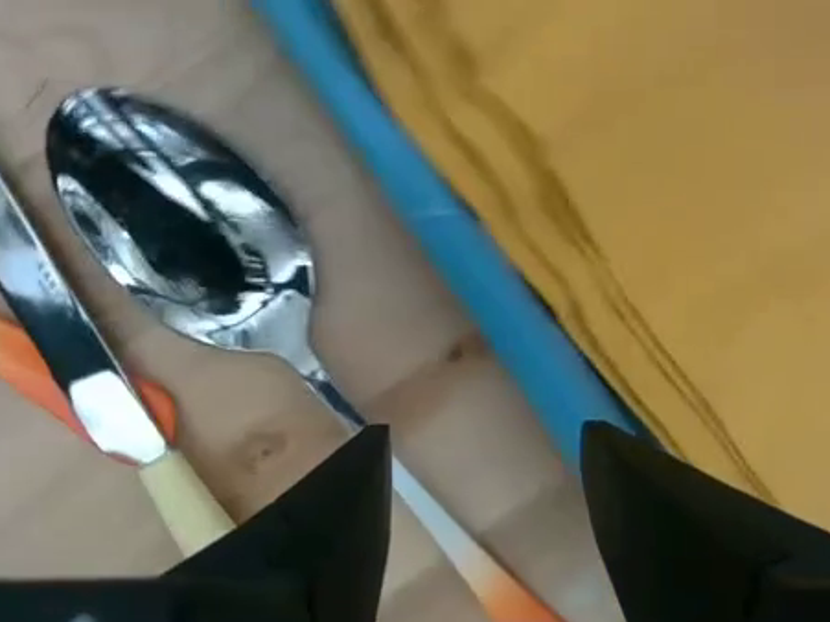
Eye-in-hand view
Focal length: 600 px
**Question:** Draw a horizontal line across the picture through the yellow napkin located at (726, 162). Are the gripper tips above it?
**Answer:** no

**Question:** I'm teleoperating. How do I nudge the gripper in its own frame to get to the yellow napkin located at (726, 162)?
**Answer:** right by 2.7 inches, up by 1.8 inches, forward by 2.7 inches

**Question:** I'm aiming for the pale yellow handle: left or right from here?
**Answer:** left

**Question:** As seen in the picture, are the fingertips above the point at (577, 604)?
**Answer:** yes

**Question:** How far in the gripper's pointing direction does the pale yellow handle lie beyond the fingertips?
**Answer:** approximately 1.7 inches

